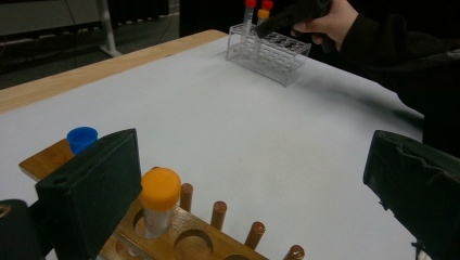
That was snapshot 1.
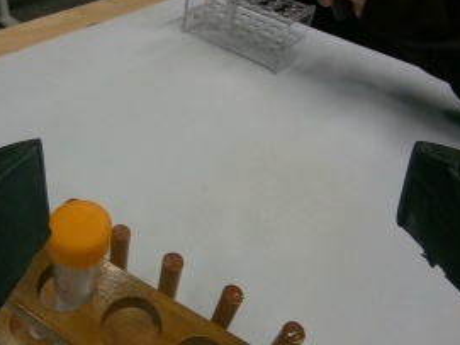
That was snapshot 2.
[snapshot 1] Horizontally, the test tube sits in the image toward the left.
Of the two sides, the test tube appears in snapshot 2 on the left.
